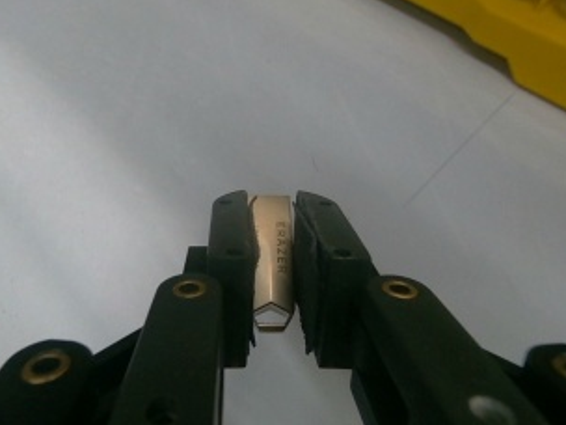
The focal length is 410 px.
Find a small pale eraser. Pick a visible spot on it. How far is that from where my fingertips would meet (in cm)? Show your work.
Where the fingertips would meet: at (271, 239), depth ≈ 11.2 cm
Small pale eraser: at (274, 263), depth ≈ 9.2 cm
Ahead = object depth - fingertip depth = 9.2 - 11.2 = -2.0 cm
Right of the fingertips ≈ -0.1 cm
Down from the fingertips ≈ 0.4 cm
Straight-line distance = √(ahead² + right² + down²) = √((-2.0)² + (-0.1)² + 0.4²) = 2.0 cm
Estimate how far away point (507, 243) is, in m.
0.139
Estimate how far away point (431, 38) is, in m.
0.189
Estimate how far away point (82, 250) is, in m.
0.144
